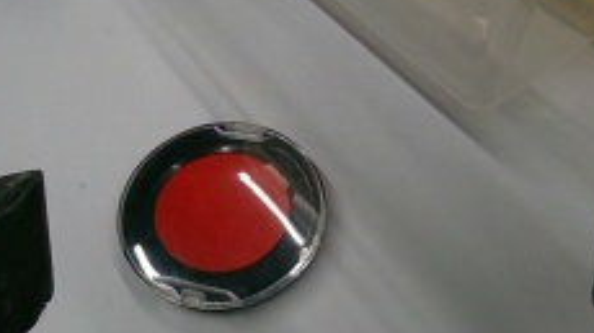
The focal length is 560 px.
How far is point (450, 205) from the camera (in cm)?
17.2
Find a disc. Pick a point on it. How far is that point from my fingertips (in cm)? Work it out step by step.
Where the fingertips would meet: pixel (309, 179), depth ≈ 11.2 cm
Disc: pixel (220, 215), depth ≈ 16.7 cm
Forward = object depth - fingertip depth = 16.7 - 11.2 = 5.5 cm
Right of the fingertips ≈ -2.2 cm
Down from the fingertips ≈ 1.4 cm
Straight-line distance = √(forward² + right² + down²) = √(5.5² + (-2.2)² + 1.4²) = 6.1 cm
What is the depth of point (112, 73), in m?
0.215
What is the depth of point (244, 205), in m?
0.168
